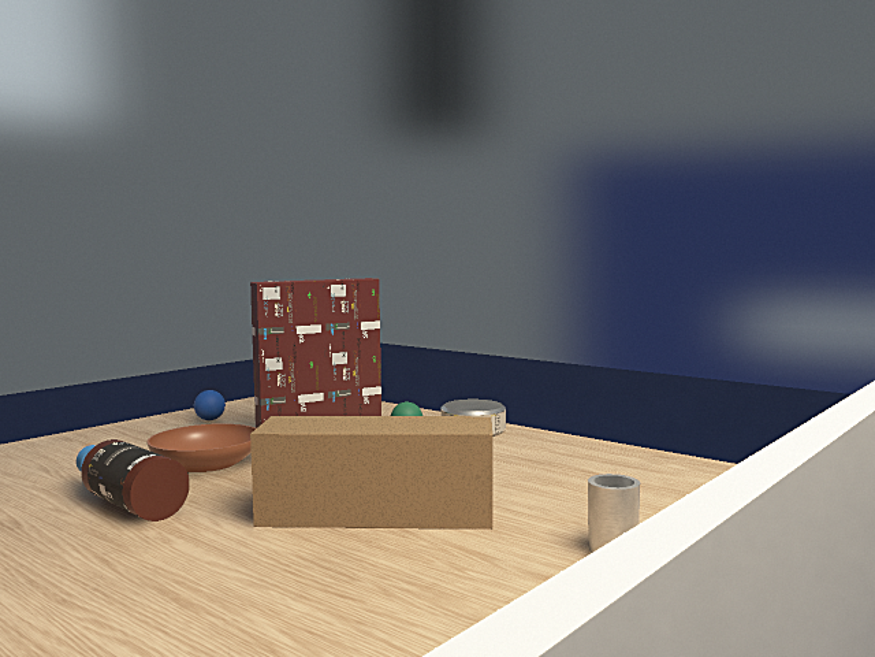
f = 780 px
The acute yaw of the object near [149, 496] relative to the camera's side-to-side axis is 43°.
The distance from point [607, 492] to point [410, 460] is 170 mm.
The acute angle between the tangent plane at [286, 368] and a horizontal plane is 90°.
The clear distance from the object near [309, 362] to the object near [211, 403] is 173 mm.
